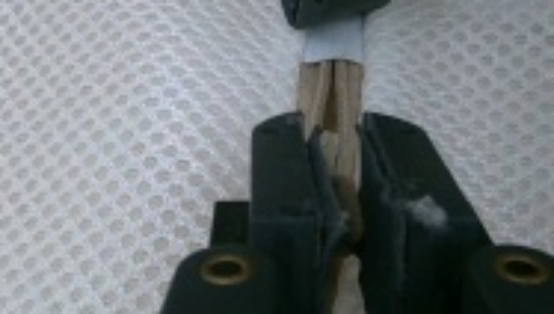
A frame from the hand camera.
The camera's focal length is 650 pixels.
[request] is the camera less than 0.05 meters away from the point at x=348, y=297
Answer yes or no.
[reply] no
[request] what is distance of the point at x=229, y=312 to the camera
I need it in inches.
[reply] about 2.5 inches
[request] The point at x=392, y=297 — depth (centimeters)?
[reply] about 7.8 centimeters
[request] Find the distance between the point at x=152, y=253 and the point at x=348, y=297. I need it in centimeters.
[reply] about 4.1 centimeters
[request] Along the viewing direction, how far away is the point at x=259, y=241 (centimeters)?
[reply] about 7.4 centimeters
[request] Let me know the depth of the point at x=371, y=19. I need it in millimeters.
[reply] about 141 millimeters
